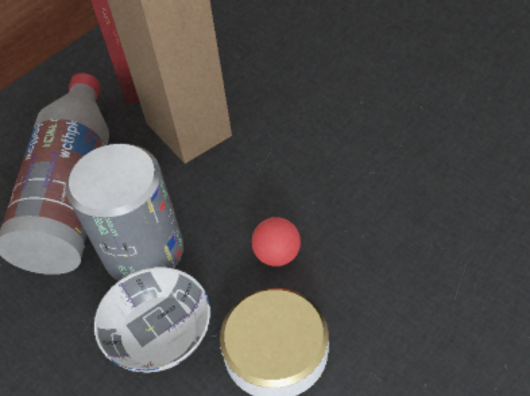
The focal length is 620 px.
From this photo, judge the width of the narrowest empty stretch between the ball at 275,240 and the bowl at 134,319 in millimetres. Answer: 57 millimetres
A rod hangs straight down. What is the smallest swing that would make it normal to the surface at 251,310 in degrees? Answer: 0°
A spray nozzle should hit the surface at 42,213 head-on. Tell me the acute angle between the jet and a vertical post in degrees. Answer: 18°
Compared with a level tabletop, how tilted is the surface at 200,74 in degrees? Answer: 90°
